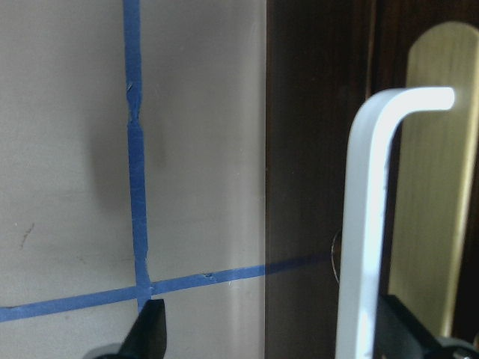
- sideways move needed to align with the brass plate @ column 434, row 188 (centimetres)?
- About 5.6 cm right, I think.
